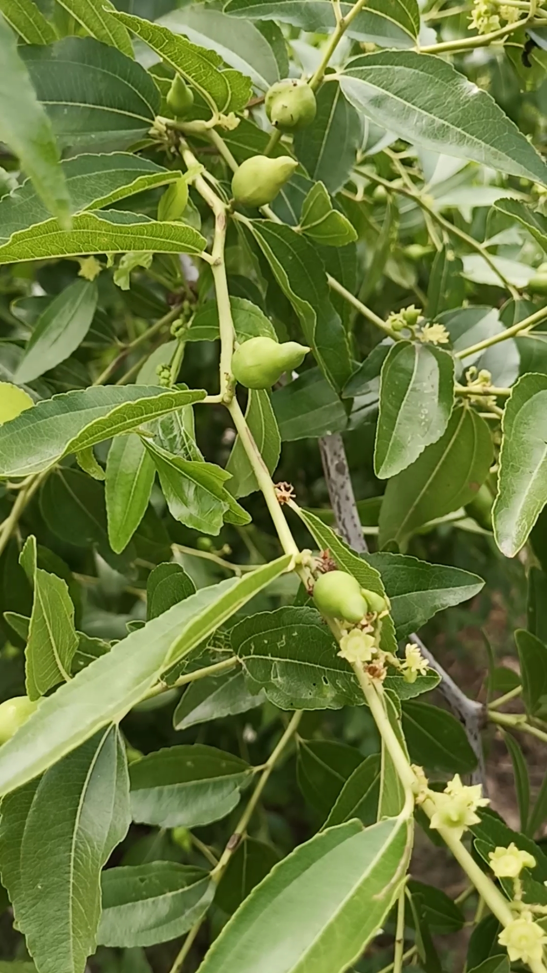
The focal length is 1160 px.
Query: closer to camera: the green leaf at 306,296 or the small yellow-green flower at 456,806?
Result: The small yellow-green flower.
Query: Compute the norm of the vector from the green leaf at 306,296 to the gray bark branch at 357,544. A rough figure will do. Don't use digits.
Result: Six centimetres.
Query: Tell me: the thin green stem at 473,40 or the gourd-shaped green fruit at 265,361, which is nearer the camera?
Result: The gourd-shaped green fruit.
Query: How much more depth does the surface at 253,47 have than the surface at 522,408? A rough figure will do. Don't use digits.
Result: Four centimetres.
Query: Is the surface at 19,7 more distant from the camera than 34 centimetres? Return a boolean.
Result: False
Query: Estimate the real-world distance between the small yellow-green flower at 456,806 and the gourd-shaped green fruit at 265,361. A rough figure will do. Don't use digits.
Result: Eight centimetres.
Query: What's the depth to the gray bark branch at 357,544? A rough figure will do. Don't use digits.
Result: Twenty-seven centimetres.
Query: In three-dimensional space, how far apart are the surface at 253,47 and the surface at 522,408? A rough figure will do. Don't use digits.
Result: Ten centimetres.
